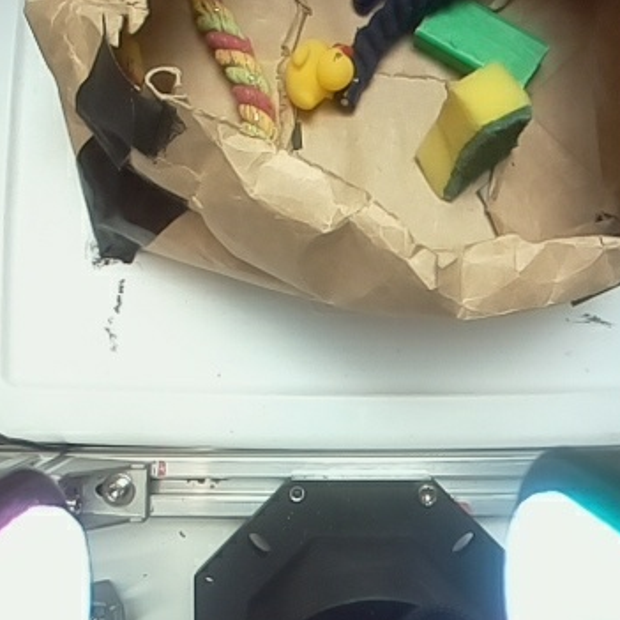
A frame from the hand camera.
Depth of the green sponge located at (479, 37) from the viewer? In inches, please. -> 11.0
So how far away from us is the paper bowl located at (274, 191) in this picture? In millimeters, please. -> 175
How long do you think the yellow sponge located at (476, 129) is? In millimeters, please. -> 64
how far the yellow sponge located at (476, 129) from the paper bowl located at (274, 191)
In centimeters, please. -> 11.6
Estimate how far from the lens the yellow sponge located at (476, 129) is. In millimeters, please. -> 244
